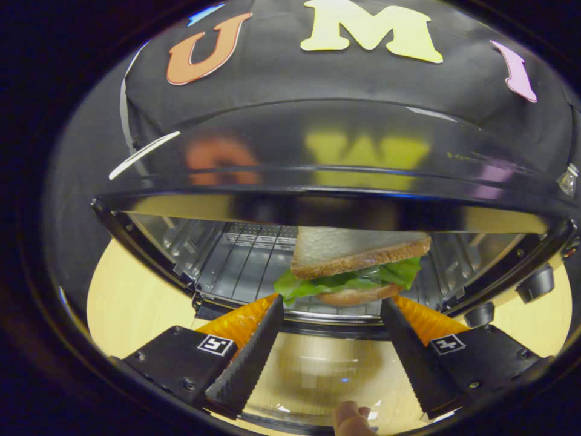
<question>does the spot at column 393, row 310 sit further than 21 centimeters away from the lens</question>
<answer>No</answer>
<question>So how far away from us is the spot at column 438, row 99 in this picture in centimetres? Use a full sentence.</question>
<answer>Seen from the camera, the spot at column 438, row 99 lies at a depth of 27.4 centimeters.</answer>
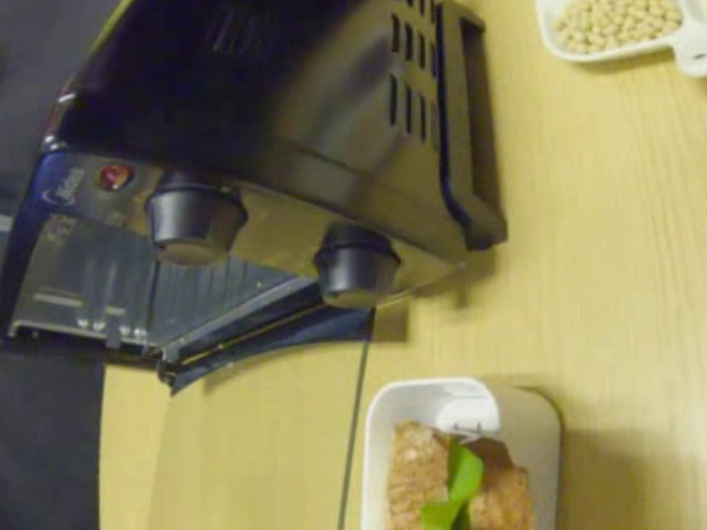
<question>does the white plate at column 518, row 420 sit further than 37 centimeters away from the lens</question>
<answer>No</answer>
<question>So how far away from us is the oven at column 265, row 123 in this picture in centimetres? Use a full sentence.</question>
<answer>Seen from the camera, the oven at column 265, row 123 lies at a depth of 19.6 centimeters.</answer>
